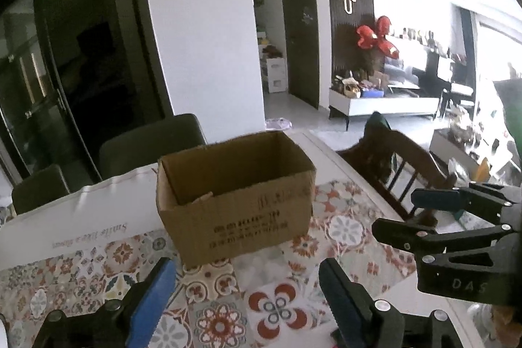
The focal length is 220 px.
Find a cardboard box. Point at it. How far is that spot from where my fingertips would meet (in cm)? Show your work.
Where the fingertips would meet: at (247, 260), depth: about 13.1 cm
Cardboard box: at (236, 196), depth: about 29.3 cm
Ahead = object depth - fingertip depth = 29.3 - 13.1 = 16.2 cm
Right of the fingertips: about -1.4 cm
Down from the fingertips: about -4.2 cm
Total distance = sqrt(ahead^2 + right^2 + down^2) = sqrt(16.2^2 + (-1.4)^2 + (-4.2)^2) = 16.8 cm
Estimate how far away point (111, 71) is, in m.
1.10
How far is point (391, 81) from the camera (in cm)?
214.6
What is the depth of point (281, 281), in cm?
34.8
